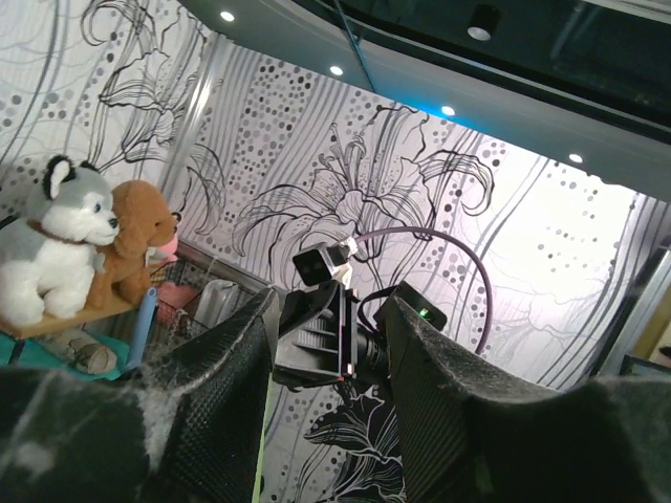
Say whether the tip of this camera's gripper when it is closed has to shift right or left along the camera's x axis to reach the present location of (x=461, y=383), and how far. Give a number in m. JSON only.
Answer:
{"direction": "right", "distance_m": 0.024}

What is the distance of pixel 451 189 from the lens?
33.59 inches

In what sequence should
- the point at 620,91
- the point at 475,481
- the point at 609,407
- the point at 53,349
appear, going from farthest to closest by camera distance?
the point at 620,91 → the point at 53,349 → the point at 475,481 → the point at 609,407

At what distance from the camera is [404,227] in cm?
86.8

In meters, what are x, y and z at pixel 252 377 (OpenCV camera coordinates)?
(-0.021, 0.031, 0.104)

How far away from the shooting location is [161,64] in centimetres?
85.5

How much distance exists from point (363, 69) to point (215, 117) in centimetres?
334.6

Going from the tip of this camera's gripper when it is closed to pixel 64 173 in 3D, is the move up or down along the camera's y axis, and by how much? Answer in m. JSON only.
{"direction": "up", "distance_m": 0.131}

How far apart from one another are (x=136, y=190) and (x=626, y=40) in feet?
11.365

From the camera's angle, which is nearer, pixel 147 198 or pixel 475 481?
pixel 475 481

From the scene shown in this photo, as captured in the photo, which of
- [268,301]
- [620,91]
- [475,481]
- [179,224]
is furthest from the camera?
[620,91]

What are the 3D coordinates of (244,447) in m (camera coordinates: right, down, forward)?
(-0.022, 0.046, 0.099)

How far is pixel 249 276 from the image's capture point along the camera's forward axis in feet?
3.158

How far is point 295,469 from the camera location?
97.6 cm

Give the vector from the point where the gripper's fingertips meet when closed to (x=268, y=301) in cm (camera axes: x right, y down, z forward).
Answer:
(-2.0, -0.2, -1.9)

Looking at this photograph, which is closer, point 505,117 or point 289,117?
point 289,117

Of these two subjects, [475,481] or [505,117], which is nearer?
[475,481]

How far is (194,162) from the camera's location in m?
1.009

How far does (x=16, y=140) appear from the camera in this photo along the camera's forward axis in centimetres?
65.4

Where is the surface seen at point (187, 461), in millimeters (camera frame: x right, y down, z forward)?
(-24, 33, 65)

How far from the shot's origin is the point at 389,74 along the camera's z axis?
3.840m

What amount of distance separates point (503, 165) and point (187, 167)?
0.738m

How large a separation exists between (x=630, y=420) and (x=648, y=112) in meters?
4.120

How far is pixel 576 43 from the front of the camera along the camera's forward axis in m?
3.035

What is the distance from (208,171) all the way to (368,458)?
2.557 feet

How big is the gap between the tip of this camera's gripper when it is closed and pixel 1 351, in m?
0.704

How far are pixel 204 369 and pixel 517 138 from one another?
409.0cm
